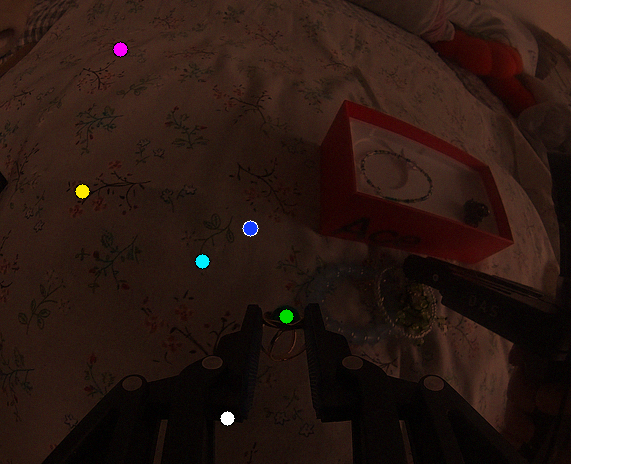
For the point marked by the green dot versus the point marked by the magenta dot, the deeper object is the point marked by the magenta dot.
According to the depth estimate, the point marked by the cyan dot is 156 mm from the camera.
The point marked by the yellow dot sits 140 mm from the camera.
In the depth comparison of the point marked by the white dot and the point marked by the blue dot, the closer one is the point marked by the white dot.
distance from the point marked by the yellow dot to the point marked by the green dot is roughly 158 mm
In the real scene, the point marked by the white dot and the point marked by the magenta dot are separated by 362 mm, point to point.
